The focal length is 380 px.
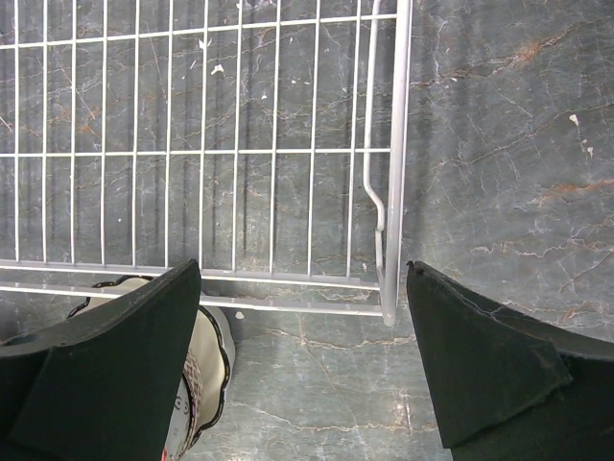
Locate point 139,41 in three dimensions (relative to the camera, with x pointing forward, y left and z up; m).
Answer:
(0.316, 0.142, 0.161)

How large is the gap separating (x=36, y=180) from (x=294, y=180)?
24.4cm

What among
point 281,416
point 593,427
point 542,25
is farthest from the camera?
point 281,416

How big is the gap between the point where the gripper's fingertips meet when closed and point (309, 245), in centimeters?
14.7

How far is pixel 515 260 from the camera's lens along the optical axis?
10.61 inches

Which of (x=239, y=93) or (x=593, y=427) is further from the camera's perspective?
(x=239, y=93)

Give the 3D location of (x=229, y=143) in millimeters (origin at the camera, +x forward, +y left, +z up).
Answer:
(306, 63, 72)

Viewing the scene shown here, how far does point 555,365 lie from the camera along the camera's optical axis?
0.200 ft

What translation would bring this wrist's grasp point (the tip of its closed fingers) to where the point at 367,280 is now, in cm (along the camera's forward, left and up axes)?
(14.1, -4.9, -2.1)

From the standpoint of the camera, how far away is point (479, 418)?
8.8 cm

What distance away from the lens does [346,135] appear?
0.287 m

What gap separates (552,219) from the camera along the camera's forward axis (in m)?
0.263

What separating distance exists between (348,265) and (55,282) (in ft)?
0.907

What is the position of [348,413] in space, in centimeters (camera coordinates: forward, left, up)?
(29.9, -3.4, -14.5)

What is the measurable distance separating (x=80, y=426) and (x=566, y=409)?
0.285 feet

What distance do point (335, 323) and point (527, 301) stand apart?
0.465 feet

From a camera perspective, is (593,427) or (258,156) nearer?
(593,427)

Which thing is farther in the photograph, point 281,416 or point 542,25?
point 281,416

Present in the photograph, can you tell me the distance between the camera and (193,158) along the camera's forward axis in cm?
31.3

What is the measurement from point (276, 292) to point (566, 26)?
0.283m

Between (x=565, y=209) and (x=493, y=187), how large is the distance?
51 millimetres

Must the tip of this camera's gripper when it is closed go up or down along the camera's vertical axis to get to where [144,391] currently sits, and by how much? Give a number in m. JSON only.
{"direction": "down", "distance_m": 0.025}

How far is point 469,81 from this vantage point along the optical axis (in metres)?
0.269

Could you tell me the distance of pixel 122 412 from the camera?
8.6 centimetres

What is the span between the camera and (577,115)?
0.257m

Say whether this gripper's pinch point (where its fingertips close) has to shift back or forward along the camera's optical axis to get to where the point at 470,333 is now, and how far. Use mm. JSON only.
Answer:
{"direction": "back", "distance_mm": 57}

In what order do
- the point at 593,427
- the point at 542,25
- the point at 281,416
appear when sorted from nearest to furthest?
the point at 593,427 → the point at 542,25 → the point at 281,416
